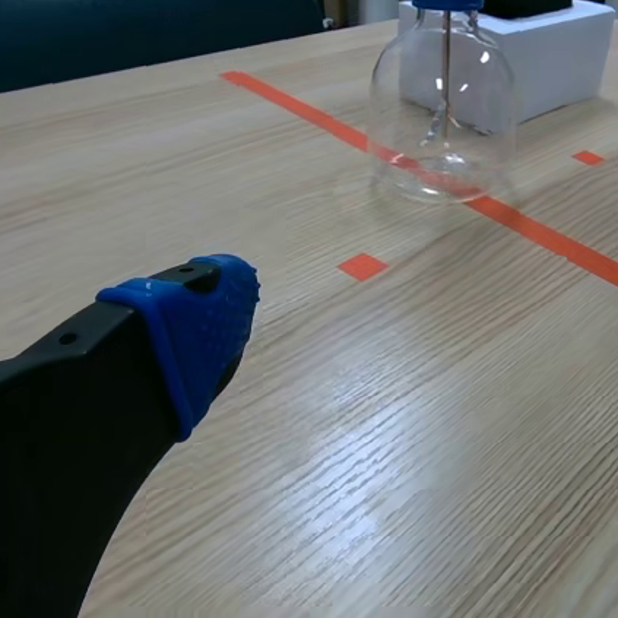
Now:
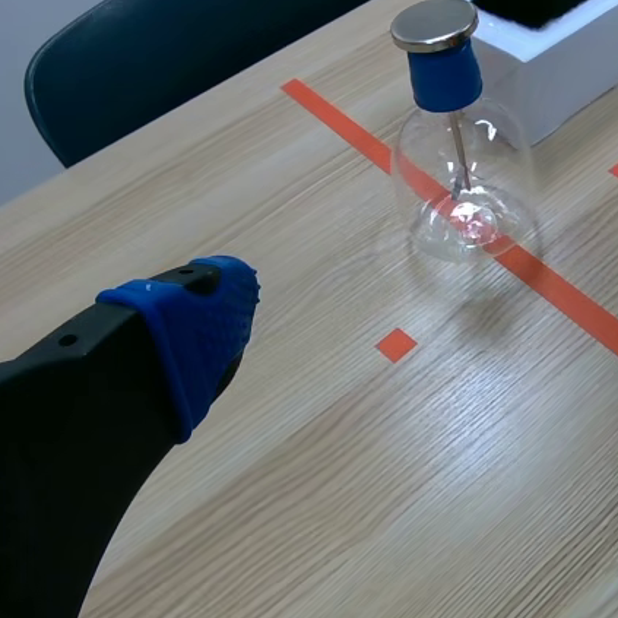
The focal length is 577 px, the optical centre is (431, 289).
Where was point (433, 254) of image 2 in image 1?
[400, 199]
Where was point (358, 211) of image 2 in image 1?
[312, 162]
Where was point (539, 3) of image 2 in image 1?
[511, 3]
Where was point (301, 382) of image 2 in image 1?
hidden
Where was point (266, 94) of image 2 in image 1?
[199, 78]
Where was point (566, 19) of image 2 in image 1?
[534, 19]
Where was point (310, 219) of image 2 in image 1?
[255, 164]
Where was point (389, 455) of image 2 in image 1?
[362, 363]
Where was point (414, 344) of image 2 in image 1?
[384, 266]
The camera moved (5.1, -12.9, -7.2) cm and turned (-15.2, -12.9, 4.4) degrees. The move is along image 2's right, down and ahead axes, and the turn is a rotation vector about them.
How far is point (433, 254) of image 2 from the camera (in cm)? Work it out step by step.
In image 1: (400, 199)
Lens distortion: small
With the camera's turn undone = (400, 199) rotated by (15.2, 12.9, -4.4) degrees = (521, 26)
Parallax in y = 26 - 254 = -228 px
Pixels from centre = 26 - 289 = -263 px
Depth = (focal length * move down - pixels from centre * move ahead) / parallax = (577 * (-12.9) - (-263) * (-7.2)) / (-228) = (-7443.3 - 1893.6) / (-228) = -9336.9 / (-228) = 41.0 cm
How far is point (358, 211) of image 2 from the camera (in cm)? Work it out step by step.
In image 1: (312, 162)
Lens distortion: small
With the camera's turn undone = (312, 162) rotated by (15.2, 12.9, -4.4) degrees = (423, -2)
Parallax in y = -2 - 211 = -213 px
Pixels from centre = -2 - 289 = -291 px
Depth = (focal length * move down - pixels from centre * move ahead) / parallax = (577 * (-12.9) - (-291) * (-7.2)) / (-213) = (-7443.3 - 2095.2) / (-213) = -9538.5 / (-213) = 44.8 cm
